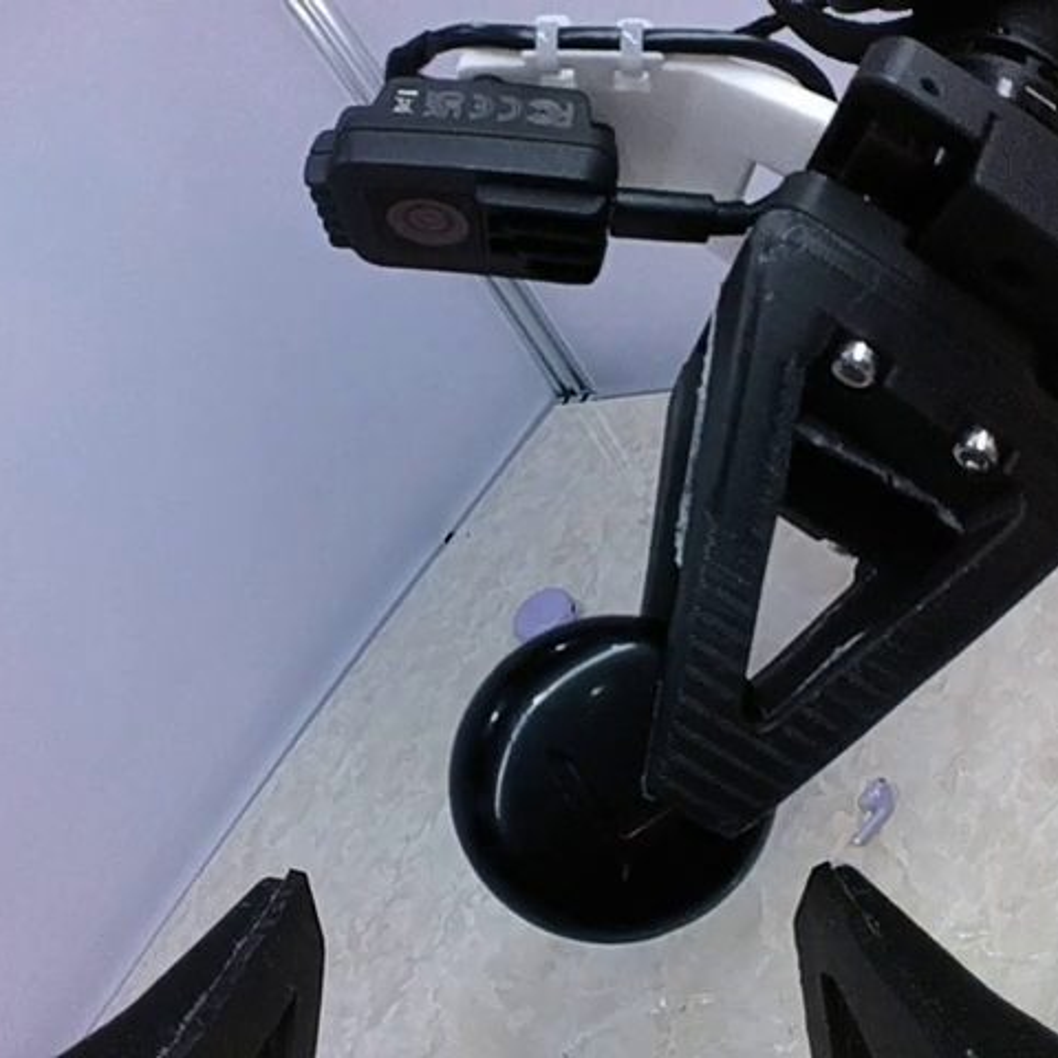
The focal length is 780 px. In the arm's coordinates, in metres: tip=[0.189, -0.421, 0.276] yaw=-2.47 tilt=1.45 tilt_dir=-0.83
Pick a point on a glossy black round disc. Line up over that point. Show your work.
Glossy black round disc: at (585, 858)
Spot straight below the gripper: (606, 953)
Error right in the image ≈ 0.002 m
Error up in the image ≈ 0.012 m
Image right, in the arm's axes = (cos(yaw), sin(yaw)) = (cos(-2.47), sin(-2.47)) = (-0.783, -0.622)
Image up, in the arm's axes = (-sin(yaw), cos(yaw)) = (0.622, -0.783)
Move = error right × image right + error up × image up = 0.002 × (-0.783, -0.622) + 0.012 × (0.622, -0.783) = (0.006, -0.011) m
New position = tip + move = (0.189, -0.421) + (0.006, -0.011) = (0.195, -0.432) m
Distance to move = √(0.006² + (-0.011)²) = 0.013 m
Lined up to begin with (within 0.02 m)? 0.013 < 0.02, so yes
